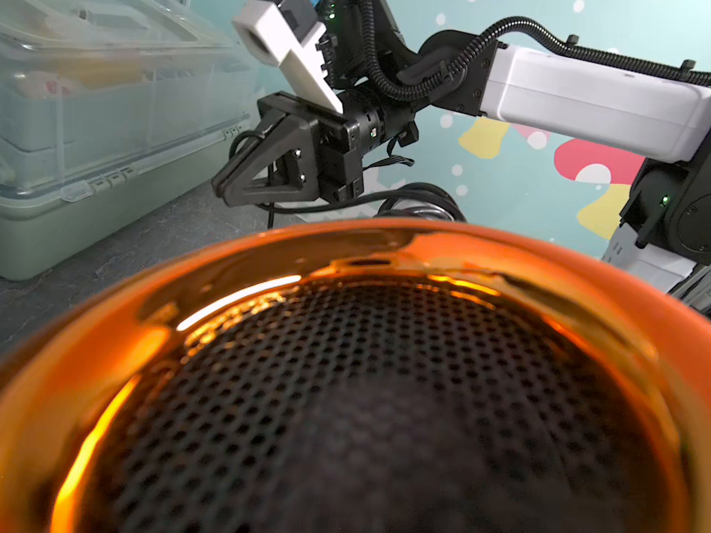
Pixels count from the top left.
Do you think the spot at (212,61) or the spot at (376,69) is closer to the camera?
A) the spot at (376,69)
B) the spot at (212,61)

A) the spot at (376,69)

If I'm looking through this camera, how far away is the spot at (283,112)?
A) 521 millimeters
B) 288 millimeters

B) 288 millimeters

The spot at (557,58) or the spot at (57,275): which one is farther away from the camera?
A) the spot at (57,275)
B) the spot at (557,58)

A) the spot at (57,275)

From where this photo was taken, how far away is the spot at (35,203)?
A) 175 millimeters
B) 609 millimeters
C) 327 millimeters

C) 327 millimeters

